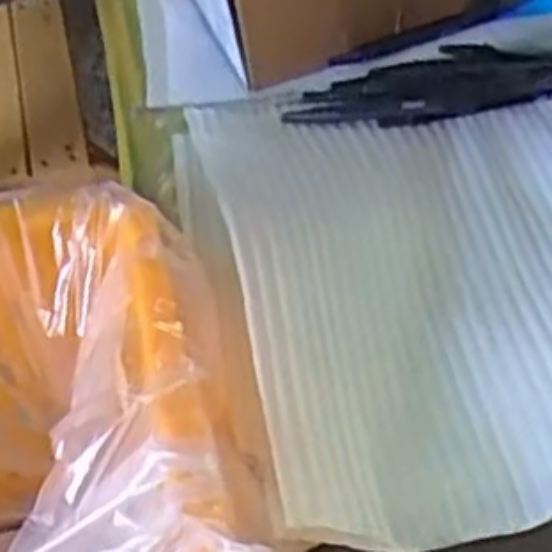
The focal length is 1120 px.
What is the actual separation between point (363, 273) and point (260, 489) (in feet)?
0.353

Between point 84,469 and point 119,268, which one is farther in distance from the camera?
point 119,268

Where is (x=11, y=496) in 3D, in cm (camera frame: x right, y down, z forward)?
(-14.4, 12.0, 60.5)

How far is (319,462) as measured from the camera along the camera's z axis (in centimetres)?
39.8

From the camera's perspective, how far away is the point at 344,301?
0.458 meters

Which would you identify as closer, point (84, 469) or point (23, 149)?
point (84, 469)

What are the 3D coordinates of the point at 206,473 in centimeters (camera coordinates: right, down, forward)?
(-2.4, 6.8, 38.3)

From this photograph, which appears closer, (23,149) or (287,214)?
(287,214)

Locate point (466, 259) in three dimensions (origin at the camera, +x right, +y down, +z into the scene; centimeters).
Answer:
(8.1, -0.7, 47.5)

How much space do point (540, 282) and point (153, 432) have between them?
6.91 inches

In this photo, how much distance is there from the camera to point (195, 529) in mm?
359

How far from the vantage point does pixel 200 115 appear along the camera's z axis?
22.07 inches

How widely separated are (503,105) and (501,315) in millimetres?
143

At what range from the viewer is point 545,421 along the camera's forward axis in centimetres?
41.0

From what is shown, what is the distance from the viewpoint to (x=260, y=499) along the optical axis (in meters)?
0.411

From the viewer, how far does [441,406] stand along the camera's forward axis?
42.9cm

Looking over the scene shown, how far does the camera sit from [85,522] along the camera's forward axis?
0.397 meters

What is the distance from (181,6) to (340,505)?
343 millimetres

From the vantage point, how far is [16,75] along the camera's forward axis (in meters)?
0.995

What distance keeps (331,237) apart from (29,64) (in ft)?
1.941

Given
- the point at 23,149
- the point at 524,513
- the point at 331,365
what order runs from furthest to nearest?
the point at 23,149 > the point at 331,365 > the point at 524,513

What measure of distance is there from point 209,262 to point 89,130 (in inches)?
18.82

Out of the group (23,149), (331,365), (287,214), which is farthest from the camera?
(23,149)
